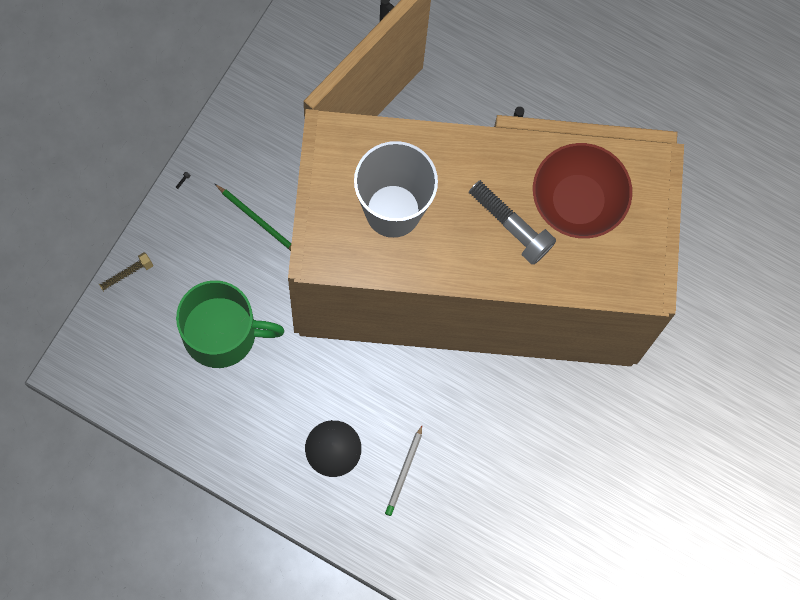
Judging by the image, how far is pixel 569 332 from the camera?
2055 mm

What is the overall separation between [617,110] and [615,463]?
448 millimetres

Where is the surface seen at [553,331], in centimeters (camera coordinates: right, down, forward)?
(17.4, 3.6, 205.7)

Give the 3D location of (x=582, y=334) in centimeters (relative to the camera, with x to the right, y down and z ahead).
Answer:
(20.8, 3.9, 205.9)

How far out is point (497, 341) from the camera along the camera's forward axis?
2129mm

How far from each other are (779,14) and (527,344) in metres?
0.57

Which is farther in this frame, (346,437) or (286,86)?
(286,86)

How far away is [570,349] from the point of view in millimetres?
2137

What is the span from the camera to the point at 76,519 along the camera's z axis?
302.1cm

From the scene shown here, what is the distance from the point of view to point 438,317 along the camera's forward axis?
2.04m

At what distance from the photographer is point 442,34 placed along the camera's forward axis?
2294mm

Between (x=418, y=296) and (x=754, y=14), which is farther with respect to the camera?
(x=754, y=14)

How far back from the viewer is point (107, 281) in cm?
218.9

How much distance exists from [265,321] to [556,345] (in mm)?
343

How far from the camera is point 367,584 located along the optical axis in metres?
2.12

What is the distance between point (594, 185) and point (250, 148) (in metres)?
0.49

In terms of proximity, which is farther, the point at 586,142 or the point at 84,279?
the point at 84,279

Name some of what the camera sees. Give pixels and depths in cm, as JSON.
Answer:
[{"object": "ball", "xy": [333, 448], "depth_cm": 209.4}, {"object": "pencil", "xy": [404, 472], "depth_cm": 214.9}]
